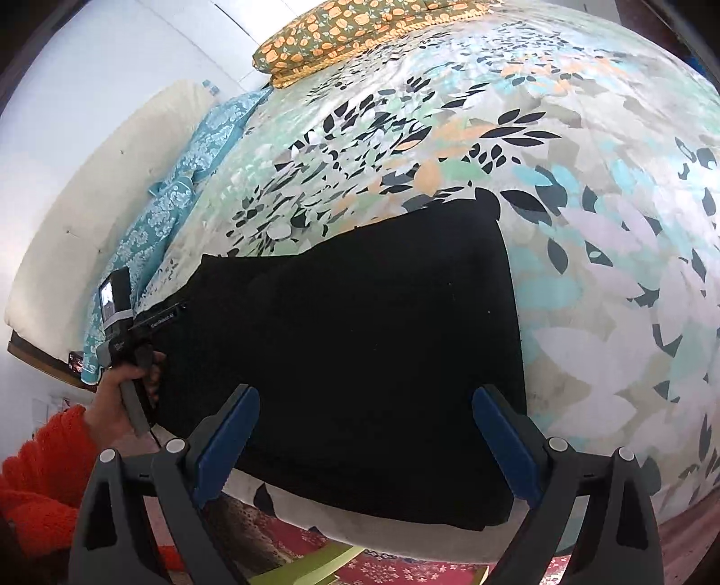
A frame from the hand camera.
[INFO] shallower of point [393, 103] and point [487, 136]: Point [487, 136]
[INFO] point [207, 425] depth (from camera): 7.8 cm
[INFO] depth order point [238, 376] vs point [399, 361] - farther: Point [238, 376]
